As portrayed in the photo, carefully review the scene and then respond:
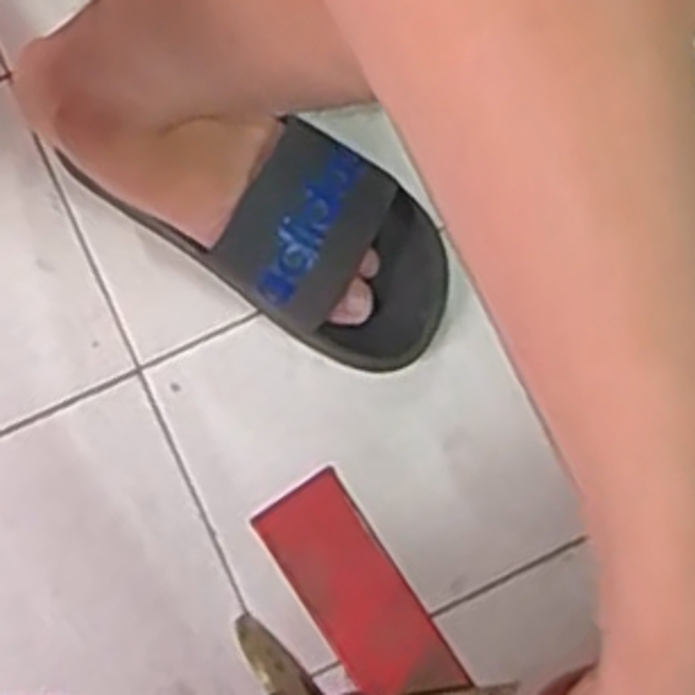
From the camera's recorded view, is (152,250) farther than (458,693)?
Yes

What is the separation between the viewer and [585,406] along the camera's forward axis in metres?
0.26

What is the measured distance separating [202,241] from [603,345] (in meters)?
0.48

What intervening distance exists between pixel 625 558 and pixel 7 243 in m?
0.56

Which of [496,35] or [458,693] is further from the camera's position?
[458,693]

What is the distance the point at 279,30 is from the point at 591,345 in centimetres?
20.2

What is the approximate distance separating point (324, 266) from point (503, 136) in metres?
0.48

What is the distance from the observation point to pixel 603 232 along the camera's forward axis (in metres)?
0.24

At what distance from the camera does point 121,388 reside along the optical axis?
736 millimetres

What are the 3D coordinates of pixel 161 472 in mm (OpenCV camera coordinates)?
(-105, 70, 727)

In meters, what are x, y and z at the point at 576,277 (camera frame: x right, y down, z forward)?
(0.045, -0.014, 0.245)

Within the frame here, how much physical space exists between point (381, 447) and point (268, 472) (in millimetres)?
66

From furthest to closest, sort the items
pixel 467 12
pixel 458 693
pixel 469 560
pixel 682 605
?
pixel 469 560 > pixel 458 693 > pixel 682 605 > pixel 467 12

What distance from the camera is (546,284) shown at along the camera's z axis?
9.87 inches

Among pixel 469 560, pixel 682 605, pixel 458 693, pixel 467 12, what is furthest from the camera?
pixel 469 560

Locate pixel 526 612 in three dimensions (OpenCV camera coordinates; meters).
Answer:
(0.101, 0.148, 0.713)

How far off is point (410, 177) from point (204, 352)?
160 mm

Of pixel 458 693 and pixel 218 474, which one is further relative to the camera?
pixel 218 474

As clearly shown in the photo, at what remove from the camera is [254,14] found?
1.341 ft

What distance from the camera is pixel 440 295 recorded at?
2.406 ft

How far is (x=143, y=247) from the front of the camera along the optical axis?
747mm

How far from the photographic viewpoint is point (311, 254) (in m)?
0.70

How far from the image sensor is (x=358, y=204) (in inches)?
28.34
